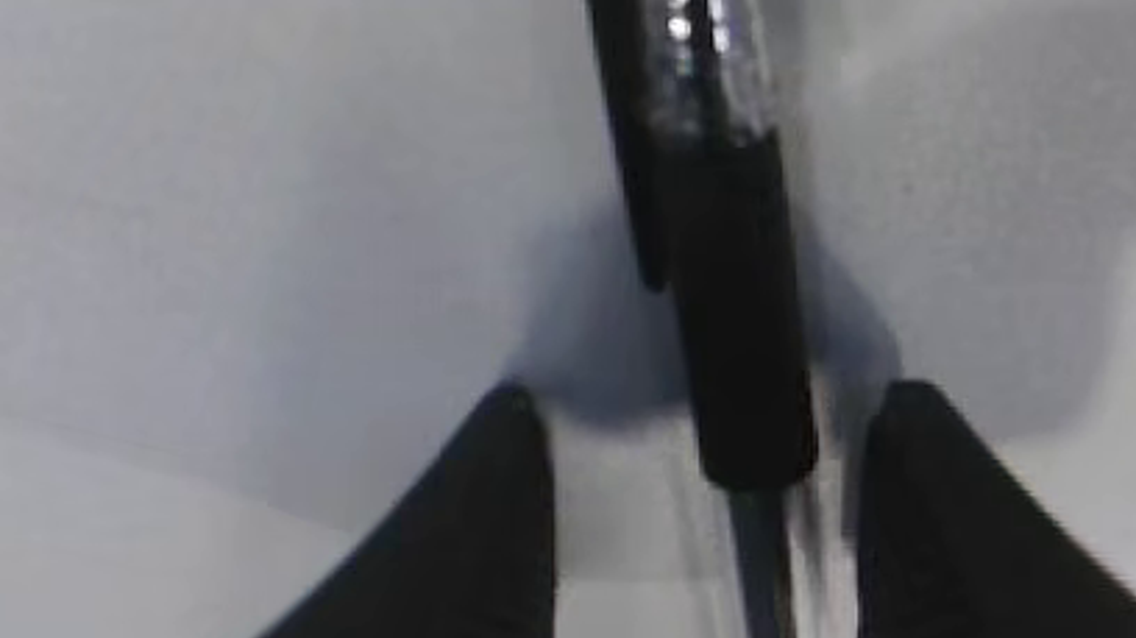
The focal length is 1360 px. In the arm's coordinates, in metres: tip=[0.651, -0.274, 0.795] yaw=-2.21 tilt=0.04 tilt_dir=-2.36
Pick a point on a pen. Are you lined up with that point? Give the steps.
Pen: pixel (714, 168)
Going straight down, the gripper lands at: (699, 426)
Error right in the picture ≈ 0.001 m
Error up in the picture ≈ 0.028 m
Picture right, in the arm's axes = (cos(yaw), sin(yaw)) = (cos(-2.21), sin(-2.21)) = (-0.597, -0.803)
Picture up, in the arm's axes = (-sin(yaw), cos(yaw)) = (0.803, -0.597)
Move = error right · picture right + error up · picture up = 0.001 · (-0.597, -0.803) + 0.028 · (0.803, -0.597) = (0.022, -0.018) m
Target = tip + move = (0.651, -0.274) + (0.022, -0.018) = (0.673, -0.292) m
Distance to move = √(0.022² + (-0.018)²) = 0.028 m
Lined up (within 0.02 m)? 0.028 ≥ 0.02, so no
